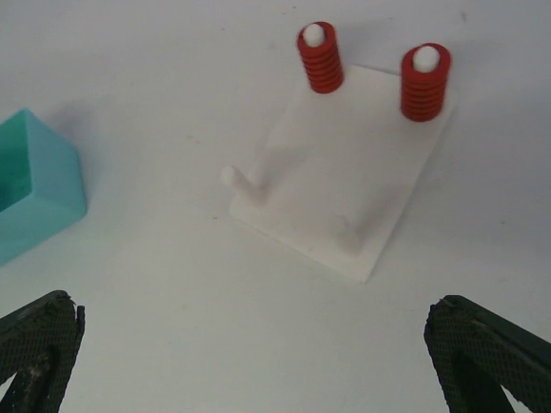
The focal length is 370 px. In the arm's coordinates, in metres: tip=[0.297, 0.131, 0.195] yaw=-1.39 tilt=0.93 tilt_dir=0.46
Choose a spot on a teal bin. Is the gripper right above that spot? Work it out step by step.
Teal bin: pixel (12, 186)
Going straight down, the gripper lands at: (343, 336)
Offset right in the picture ≈ -0.348 m
Offset up in the picture ≈ 0.161 m
Picture right, in the arm's axes = (cos(yaw), sin(yaw)) = (cos(-1.39), sin(-1.39)) = (0.180, -0.984)
Picture up, in the arm's axes = (-sin(yaw), cos(yaw)) = (0.984, 0.180)
Move = offset right * picture right + offset up * picture up = -0.348 * (0.180, -0.984) + 0.161 * (0.984, 0.180) = (0.096, 0.371) m
Goal = tip + move = (0.297, 0.131) + (0.096, 0.371) = (0.393, 0.502) m
Distance to move = sqrt(0.096^2 + 0.371^2) = 0.383 m
Lined up (within 0.02 m)? 0.383 >= 0.02, so no
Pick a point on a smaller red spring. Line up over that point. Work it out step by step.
Smaller red spring: pixel (321, 60)
Going straight down, the gripper lands at: (343, 336)
Offset right in the picture ≈ 0.010 m, after correcting for the viewing angle (in raw pixels, the point is left of the landing spot)
Offset up in the picture ≈ 0.193 m
Picture right, in the arm's axes = (cos(yaw), sin(yaw)) = (cos(-1.39), sin(-1.39)) = (0.180, -0.984)
Picture up, in the arm's axes = (-sin(yaw), cos(yaw)) = (0.984, 0.180)
Move = offset right * picture right + offset up * picture up = 0.010 * (0.180, -0.984) + 0.193 * (0.984, 0.180) = (0.192, 0.025) m
Goal = tip + move = (0.297, 0.131) + (0.192, 0.025) = (0.489, 0.156) m
Distance to move = sqrt(0.192^2 + 0.025^2) = 0.194 m
Lined up before the move (within 0.02 m)? 0.194 >= 0.02, so no
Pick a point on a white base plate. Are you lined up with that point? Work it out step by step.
White base plate: pixel (340, 165)
Going straight down, the gripper lands at: (343, 336)
Offset right in the picture ≈ 0.011 m
Offset up in the picture ≈ 0.125 m
Picture right, in the arm's axes = (cos(yaw), sin(yaw)) = (cos(-1.39), sin(-1.39)) = (0.180, -0.984)
Picture up, in the arm's axes = (-sin(yaw), cos(yaw)) = (0.984, 0.180)
Move = offset right * picture right + offset up * picture up = 0.011 * (0.180, -0.984) + 0.125 * (0.984, 0.180) = (0.125, 0.012) m
Goal = tip + move = (0.297, 0.131) + (0.125, 0.012) = (0.422, 0.143) m
Distance to move = sqrt(0.125^2 + 0.012^2) = 0.126 m
Lined up (within 0.02 m)? 0.126 >= 0.02, so no
